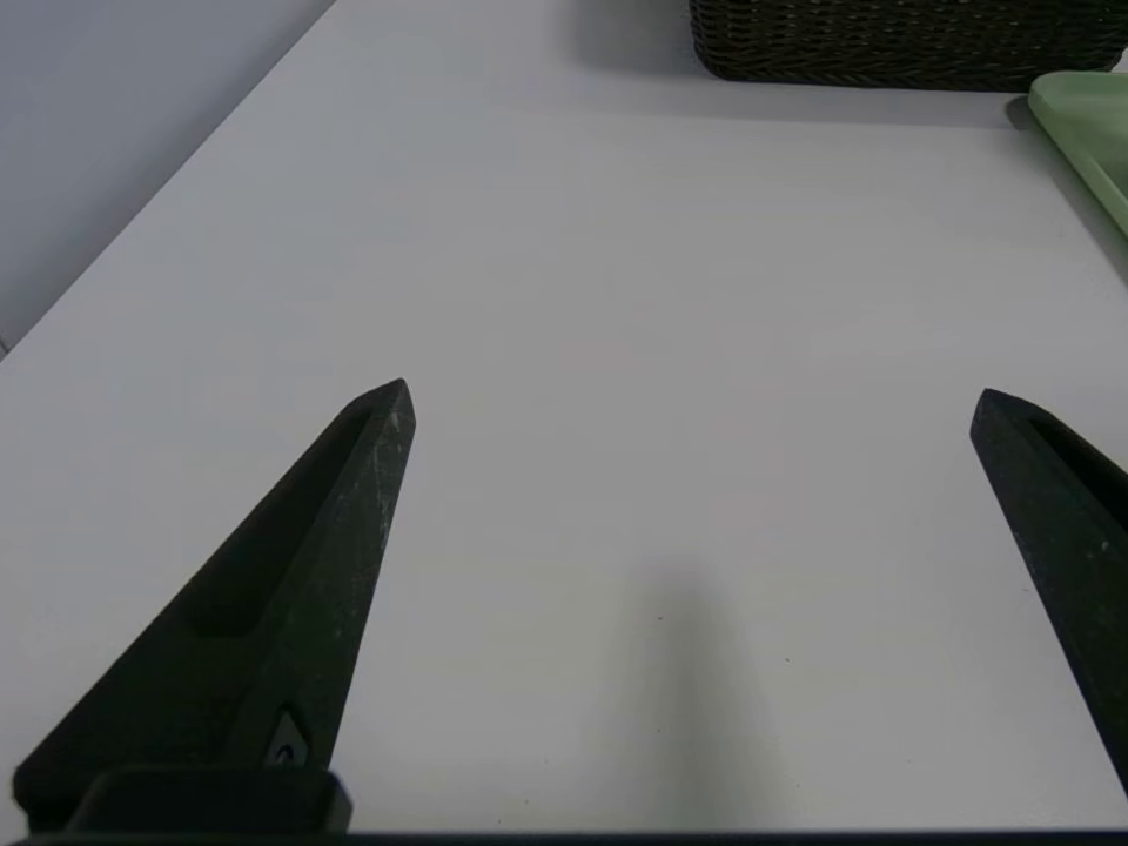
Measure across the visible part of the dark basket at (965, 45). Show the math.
Physical size ≈ 23.7 cm
Edge pixels: (695, 45), (1127, 45)
Size in the image = 1127 - 695 = 432 px
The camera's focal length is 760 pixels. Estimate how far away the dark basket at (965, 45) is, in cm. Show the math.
Depth = focal length × physical size / size in the image = 760 × 23.7 / 432 = 41.7 cm
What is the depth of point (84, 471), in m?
0.228
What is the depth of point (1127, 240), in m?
0.328
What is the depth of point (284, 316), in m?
0.281
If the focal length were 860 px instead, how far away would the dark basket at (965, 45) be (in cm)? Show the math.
Depth = focal length × physical size / size in the image = 860 × 23.7 / 432 = 47.2 cm
